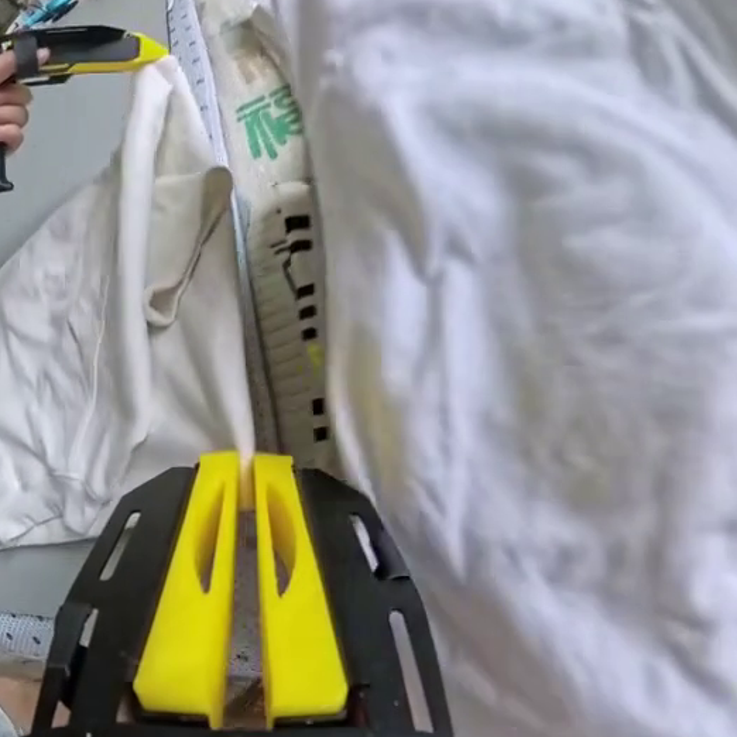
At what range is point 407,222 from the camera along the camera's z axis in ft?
0.394

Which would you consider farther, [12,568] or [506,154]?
[12,568]

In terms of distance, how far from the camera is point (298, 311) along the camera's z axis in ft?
0.926

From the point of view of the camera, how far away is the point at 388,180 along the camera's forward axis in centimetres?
12.2

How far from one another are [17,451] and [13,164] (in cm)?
49.1

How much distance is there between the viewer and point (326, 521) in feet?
0.291

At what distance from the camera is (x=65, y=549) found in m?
0.245

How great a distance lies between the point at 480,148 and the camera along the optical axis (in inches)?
4.49

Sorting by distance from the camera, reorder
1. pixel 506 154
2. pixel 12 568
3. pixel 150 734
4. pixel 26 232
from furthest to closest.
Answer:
pixel 26 232, pixel 12 568, pixel 506 154, pixel 150 734

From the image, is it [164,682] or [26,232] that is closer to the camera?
[164,682]

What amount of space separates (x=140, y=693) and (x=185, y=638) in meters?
0.013

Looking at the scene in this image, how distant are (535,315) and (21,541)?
412mm

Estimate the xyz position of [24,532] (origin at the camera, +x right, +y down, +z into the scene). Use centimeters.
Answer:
(-30.1, 13.4, 24.1)

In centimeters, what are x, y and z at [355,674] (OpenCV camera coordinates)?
(0.1, 5.0, 5.4)

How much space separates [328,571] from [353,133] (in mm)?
131

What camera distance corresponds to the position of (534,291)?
0.356ft

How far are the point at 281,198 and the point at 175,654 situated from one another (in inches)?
11.89

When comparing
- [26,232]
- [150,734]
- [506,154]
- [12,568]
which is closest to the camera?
[150,734]

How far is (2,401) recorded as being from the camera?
0.861ft

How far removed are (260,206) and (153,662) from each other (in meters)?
0.332

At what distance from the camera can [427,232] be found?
117mm

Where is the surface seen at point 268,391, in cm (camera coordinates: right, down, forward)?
(-6.9, 1.5, 27.3)

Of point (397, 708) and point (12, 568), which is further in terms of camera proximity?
point (12, 568)
